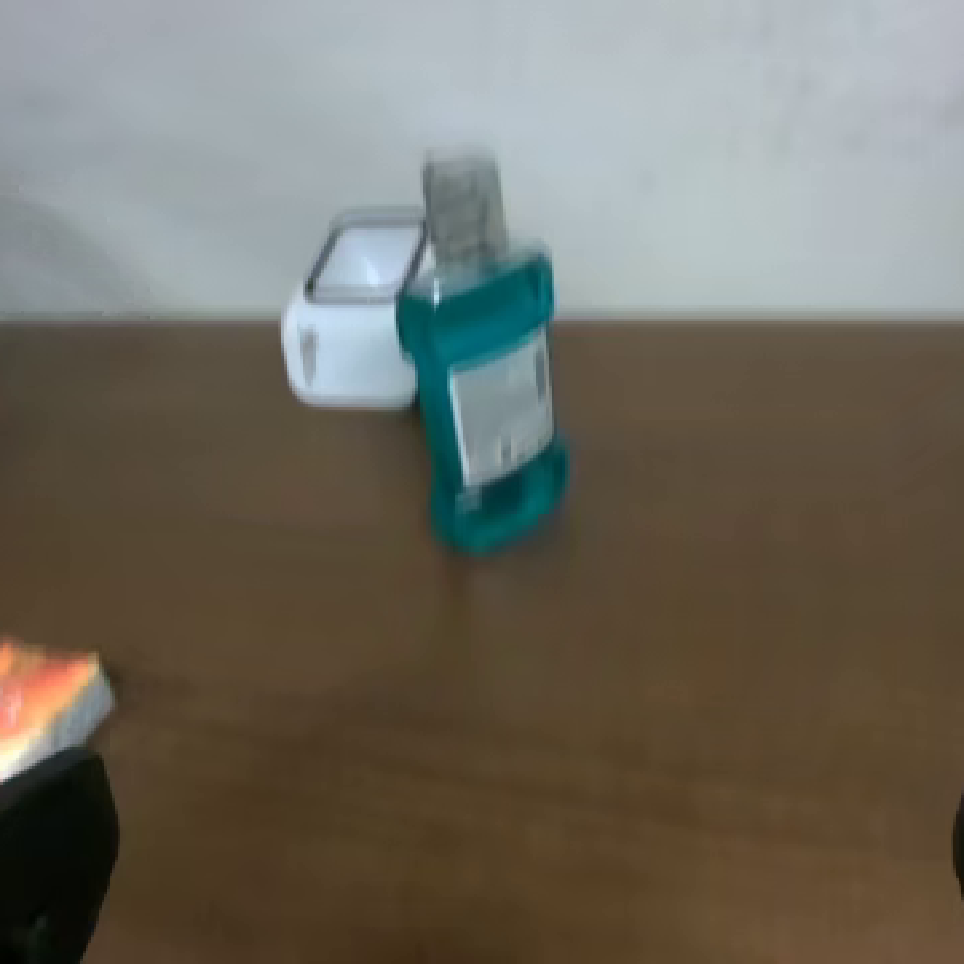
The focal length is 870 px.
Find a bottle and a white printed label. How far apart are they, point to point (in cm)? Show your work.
Bottle: at (475, 306), depth ≈ 36.6 cm
White printed label: at (499, 389), depth ≈ 39.1 cm
Offset in the image plane ≈ 3.4 cm
Depth offset = 39.1 − 36.6 = 2.5 cm
Total distance = √(offset in the image plane² + depth offset²) = √(3.4² + 2.5²) = 4.2 cm
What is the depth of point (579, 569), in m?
0.411
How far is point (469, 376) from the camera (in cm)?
38.1
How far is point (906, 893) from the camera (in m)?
0.266
